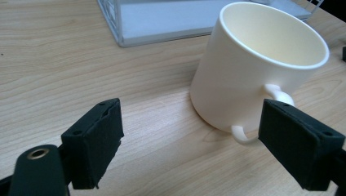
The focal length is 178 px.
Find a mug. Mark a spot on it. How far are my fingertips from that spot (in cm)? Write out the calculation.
Where the fingertips would meet: pixel (188, 109), depth ≈ 11.4 cm
Mug: pixel (253, 69), depth ≈ 11.3 cm
Ahead = object depth - fingertip depth = 11.3 - 11.4 = -0.1 cm
Right of the fingertips ≈ 4.2 cm
Down from the fingertips ≈ -2.6 cm
Distance = sqrt(ahead^2 + right^2 + down^2) = sqrt((-0.1)^2 + 4.2^2 + (-2.6)^2) = 4.9 cm
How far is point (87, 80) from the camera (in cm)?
18.6
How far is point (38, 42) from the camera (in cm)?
20.8
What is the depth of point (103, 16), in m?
0.26
